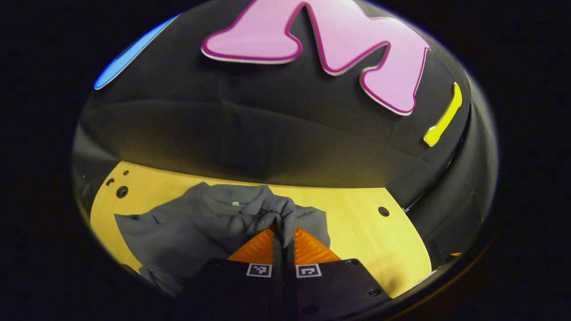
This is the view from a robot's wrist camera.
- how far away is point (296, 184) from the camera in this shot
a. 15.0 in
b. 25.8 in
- a
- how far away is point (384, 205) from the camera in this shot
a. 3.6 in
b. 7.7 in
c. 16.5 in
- c
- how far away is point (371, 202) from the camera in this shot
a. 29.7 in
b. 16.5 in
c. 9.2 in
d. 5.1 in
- b
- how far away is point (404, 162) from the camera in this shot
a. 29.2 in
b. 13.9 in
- b
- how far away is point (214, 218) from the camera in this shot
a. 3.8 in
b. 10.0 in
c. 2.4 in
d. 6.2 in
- b
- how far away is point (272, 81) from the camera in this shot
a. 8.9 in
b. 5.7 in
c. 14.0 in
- b
